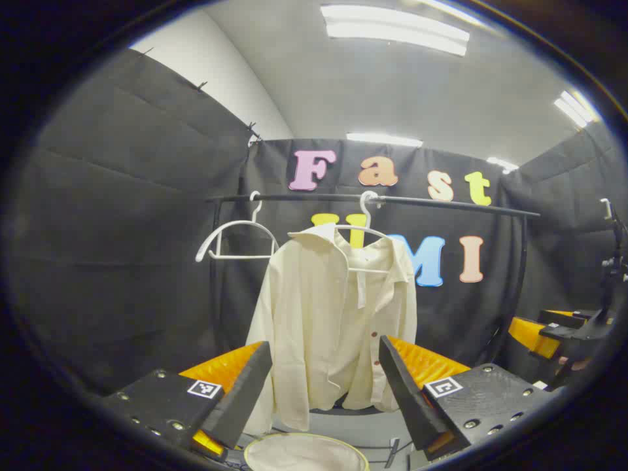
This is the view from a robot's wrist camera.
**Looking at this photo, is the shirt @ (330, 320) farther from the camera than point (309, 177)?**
No

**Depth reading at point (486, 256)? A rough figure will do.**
~0.79 metres

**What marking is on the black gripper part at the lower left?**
It has a square black-and-white marker on it.

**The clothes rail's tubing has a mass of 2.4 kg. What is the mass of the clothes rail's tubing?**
2.4 kg

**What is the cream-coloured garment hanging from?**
It is on a white hanger hooked over a dark horizontal rail.

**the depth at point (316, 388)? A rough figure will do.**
~0.38 metres

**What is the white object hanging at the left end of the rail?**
It is an empty clothes hanger.

